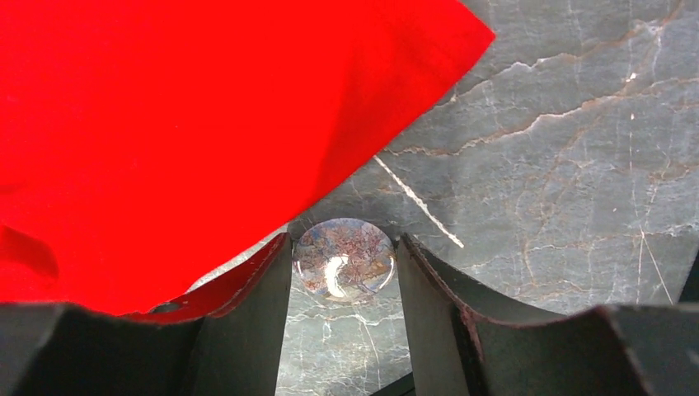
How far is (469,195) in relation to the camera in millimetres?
145

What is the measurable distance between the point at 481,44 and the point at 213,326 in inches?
4.69

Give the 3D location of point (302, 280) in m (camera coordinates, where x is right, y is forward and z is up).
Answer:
(-0.020, 0.154, -0.035)

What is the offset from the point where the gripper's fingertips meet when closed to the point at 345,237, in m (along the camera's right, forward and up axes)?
(0.001, -0.001, 0.001)

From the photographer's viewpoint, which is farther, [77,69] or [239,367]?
[77,69]

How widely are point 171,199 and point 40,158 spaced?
0.053m

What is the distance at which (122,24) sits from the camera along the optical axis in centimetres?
12.5

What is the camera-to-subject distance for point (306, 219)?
0.494ft

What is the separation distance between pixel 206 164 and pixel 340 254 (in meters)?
0.065

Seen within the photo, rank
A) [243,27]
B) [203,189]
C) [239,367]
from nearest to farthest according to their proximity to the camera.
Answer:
[239,367], [243,27], [203,189]

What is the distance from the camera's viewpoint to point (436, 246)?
0.503ft

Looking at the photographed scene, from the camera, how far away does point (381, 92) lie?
0.129m

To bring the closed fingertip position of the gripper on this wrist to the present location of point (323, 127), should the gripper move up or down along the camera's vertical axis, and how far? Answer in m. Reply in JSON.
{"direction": "up", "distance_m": 0.044}

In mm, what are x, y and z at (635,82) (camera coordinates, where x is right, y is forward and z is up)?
(104, 127, 42)

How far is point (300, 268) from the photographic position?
6.00 inches

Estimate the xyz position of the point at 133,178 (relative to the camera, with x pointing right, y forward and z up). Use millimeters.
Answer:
(-86, 143, 8)

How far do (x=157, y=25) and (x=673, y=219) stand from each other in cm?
21.4

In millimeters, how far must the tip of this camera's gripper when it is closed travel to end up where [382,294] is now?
34

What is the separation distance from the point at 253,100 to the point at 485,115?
87 mm

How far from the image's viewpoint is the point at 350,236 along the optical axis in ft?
0.488

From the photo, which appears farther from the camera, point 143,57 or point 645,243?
point 645,243

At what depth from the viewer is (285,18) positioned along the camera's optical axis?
0.122m

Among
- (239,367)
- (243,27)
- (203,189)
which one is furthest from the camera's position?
(203,189)

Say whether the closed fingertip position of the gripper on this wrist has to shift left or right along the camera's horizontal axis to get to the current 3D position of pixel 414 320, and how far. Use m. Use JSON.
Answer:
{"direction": "right", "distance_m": 0.022}

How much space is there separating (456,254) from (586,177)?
0.059 meters

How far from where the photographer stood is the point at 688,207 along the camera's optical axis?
0.143 m

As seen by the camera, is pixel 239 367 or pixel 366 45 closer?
pixel 239 367
